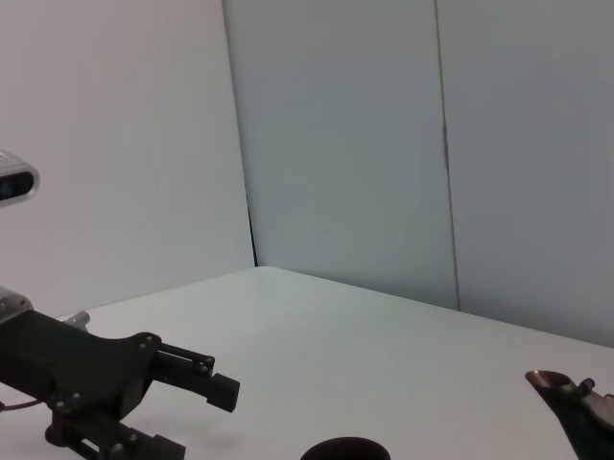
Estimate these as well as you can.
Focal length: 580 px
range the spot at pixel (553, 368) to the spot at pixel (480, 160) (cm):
21.7
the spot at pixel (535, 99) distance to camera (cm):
52.7
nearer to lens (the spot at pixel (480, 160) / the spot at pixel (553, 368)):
spot at pixel (553, 368)
